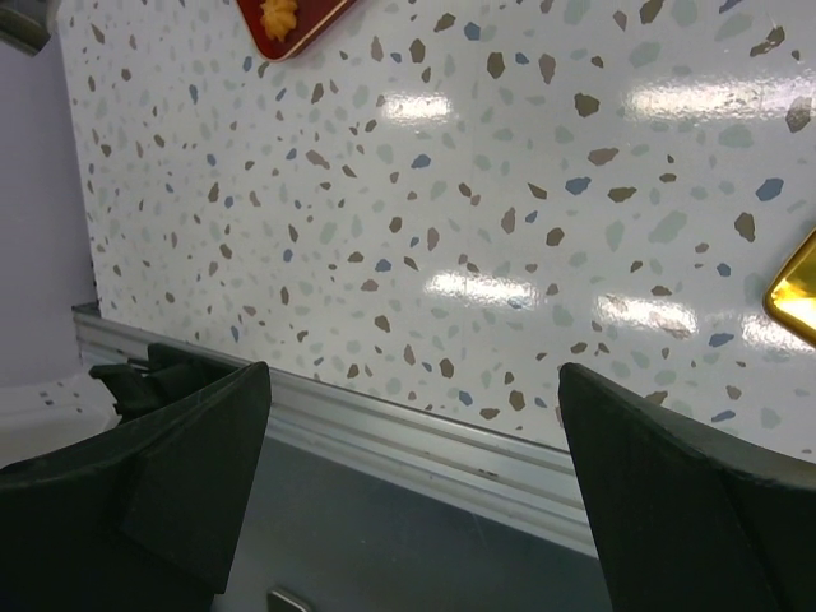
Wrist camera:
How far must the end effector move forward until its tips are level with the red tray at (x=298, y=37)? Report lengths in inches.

16.1in

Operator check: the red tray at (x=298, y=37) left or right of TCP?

left

